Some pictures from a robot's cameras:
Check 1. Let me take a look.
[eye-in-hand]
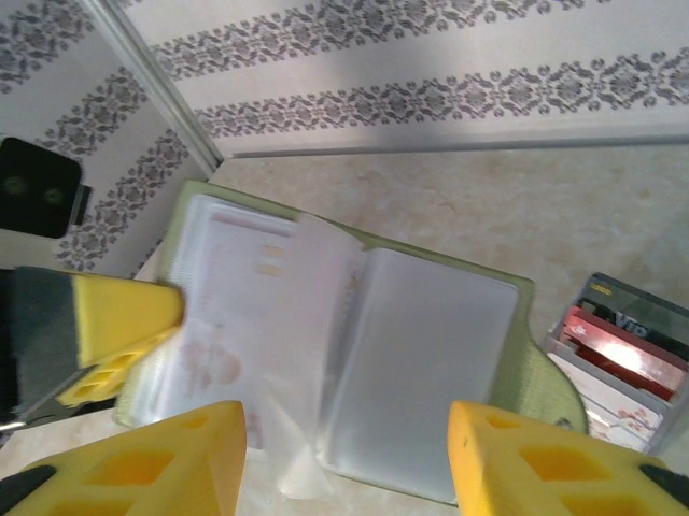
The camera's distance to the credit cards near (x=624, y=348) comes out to 33 cm.
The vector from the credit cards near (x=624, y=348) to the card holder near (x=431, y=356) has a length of 25 cm.
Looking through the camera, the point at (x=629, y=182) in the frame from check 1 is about 50 cm away.
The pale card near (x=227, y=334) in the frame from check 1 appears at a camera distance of 17 cm.
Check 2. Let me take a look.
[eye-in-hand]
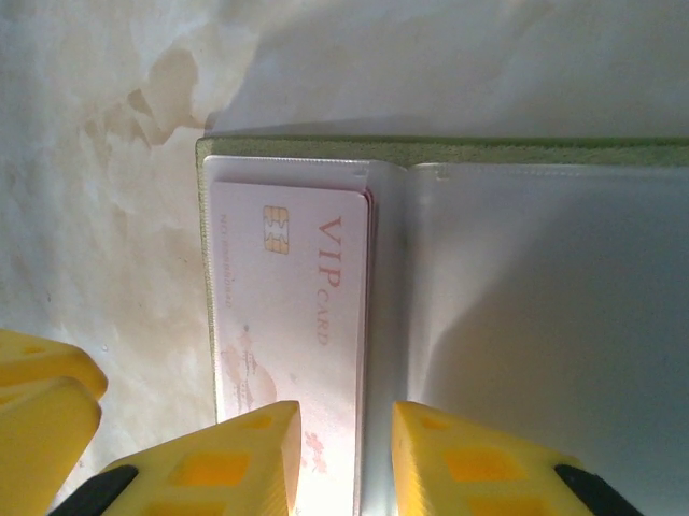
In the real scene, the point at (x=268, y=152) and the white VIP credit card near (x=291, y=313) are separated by 4 cm, point to point.
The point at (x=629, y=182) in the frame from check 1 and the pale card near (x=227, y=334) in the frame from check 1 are 53 cm apart.
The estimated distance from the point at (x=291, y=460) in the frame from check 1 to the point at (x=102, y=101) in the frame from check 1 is 78 cm.
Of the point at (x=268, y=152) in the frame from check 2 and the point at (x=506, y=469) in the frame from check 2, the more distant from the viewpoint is the point at (x=268, y=152) in the frame from check 2.
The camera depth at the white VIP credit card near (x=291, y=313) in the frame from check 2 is 11 cm.
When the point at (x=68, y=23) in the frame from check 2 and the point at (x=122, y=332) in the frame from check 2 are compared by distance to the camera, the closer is the point at (x=68, y=23) in the frame from check 2.
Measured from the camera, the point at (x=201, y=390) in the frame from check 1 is 17 cm away.
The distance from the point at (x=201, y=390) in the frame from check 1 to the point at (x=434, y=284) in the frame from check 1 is 10 cm.
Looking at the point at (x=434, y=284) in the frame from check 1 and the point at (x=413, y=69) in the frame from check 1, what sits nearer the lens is the point at (x=434, y=284) in the frame from check 1.
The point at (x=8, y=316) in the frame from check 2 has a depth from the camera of 28 cm.
